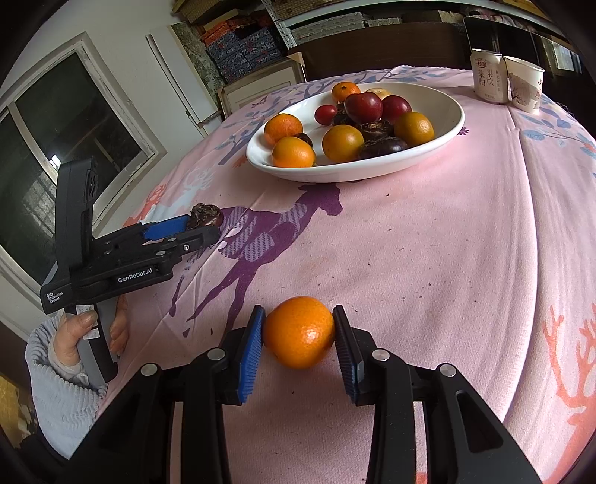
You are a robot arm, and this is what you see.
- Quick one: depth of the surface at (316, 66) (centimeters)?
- Approximately 91.3 centimeters
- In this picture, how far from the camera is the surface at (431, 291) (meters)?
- Approximately 0.114 meters
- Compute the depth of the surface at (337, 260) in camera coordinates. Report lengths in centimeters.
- Approximately 15.4 centimeters
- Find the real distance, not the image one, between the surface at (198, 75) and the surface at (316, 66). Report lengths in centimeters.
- Approximately 81.2 centimeters
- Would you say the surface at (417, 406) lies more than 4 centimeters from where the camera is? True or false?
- True
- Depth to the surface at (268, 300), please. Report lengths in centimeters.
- Approximately 15.6 centimeters
